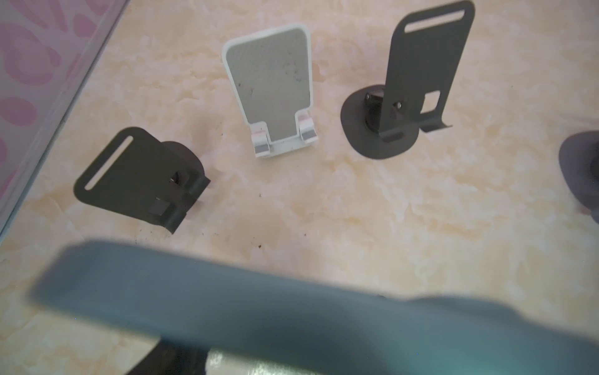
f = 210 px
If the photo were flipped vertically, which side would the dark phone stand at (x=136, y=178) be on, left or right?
left
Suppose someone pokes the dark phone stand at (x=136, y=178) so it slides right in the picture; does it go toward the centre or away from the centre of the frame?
toward the centre
